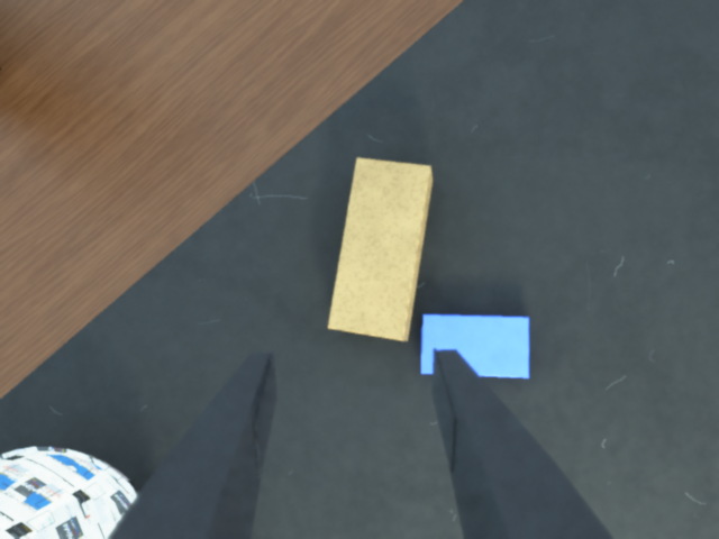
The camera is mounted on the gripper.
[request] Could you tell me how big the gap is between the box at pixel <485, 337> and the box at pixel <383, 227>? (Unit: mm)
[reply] 8 millimeters
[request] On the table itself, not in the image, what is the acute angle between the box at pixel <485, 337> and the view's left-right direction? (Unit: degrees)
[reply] 2°
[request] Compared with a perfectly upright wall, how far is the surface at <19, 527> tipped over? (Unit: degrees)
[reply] 48°
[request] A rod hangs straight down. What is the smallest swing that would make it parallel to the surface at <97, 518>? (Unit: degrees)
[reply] 90°
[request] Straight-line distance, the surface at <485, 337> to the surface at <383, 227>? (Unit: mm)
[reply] 104 millimeters
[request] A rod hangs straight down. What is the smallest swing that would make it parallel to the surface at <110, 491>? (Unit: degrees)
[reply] 47°
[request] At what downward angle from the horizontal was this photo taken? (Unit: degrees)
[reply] 78°
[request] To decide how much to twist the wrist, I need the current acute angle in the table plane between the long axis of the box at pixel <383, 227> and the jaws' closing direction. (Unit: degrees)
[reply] 79°
